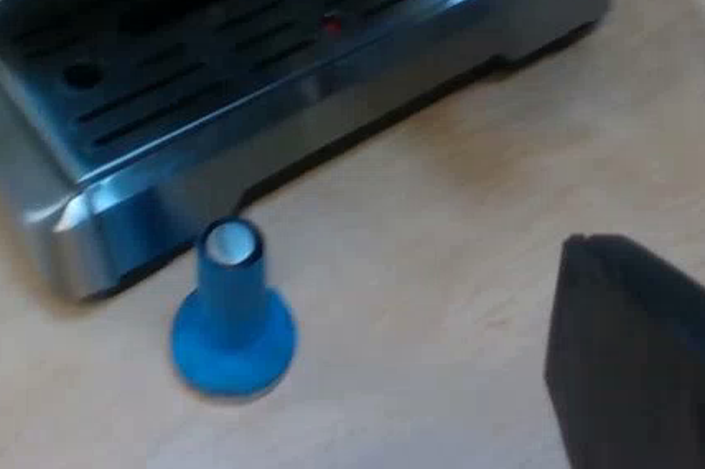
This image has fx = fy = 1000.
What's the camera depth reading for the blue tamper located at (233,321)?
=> approx. 36.7 cm
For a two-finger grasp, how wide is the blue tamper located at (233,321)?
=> approx. 4.4 cm
